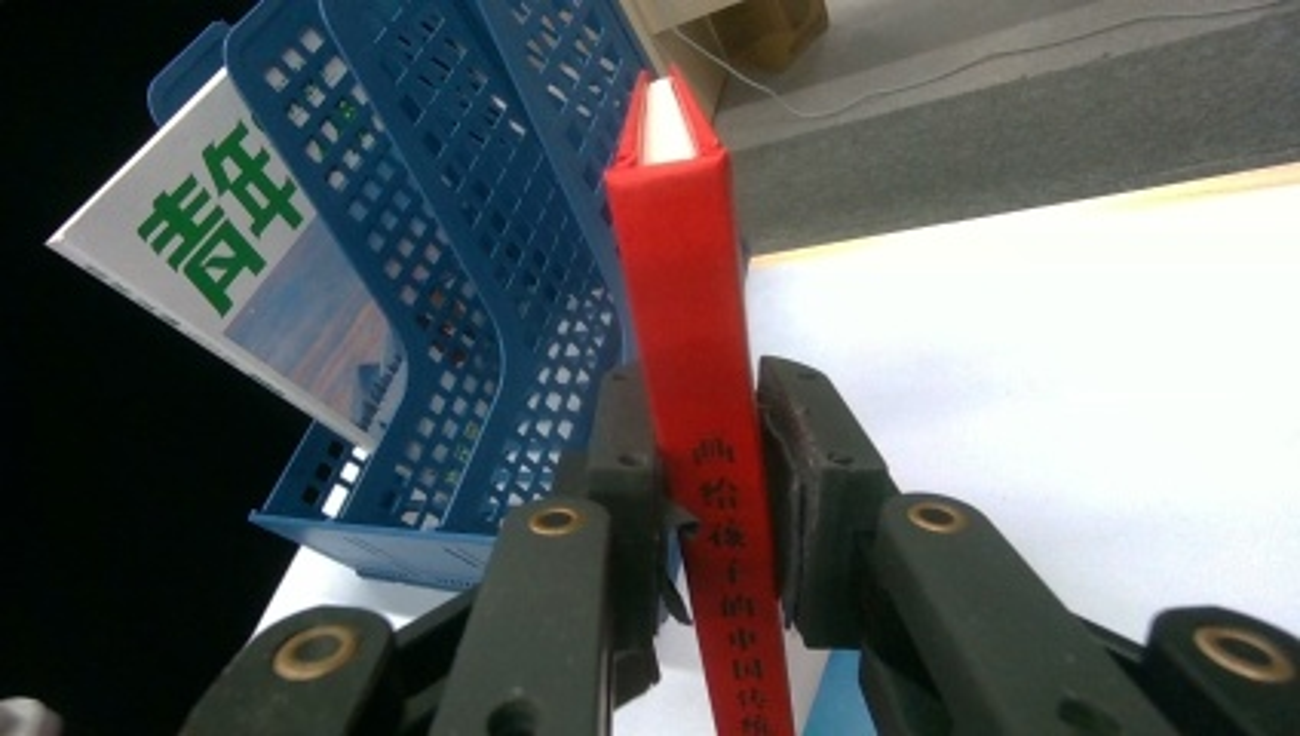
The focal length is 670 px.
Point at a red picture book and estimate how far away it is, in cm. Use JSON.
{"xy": [669, 173], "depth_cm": 6.7}
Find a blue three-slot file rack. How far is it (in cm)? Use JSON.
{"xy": [439, 108], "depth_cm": 34.7}
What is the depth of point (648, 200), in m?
0.069
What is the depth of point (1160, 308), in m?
0.311
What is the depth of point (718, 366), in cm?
7.7
